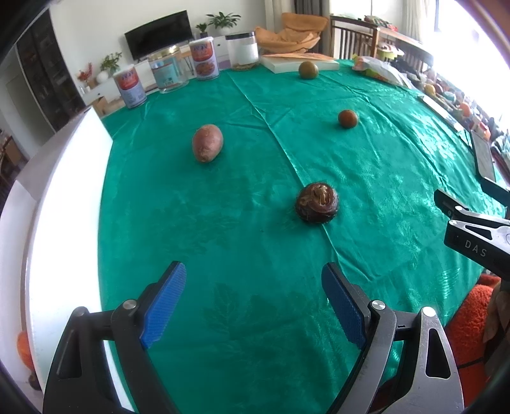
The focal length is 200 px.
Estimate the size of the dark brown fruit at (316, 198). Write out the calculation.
Real size ≈ 4.0 cm
Edges: (316, 182), (316, 224)
Size in pixels = 224 - 182 = 42 px
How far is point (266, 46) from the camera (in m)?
1.404
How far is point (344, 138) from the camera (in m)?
0.250
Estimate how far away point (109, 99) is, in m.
1.895
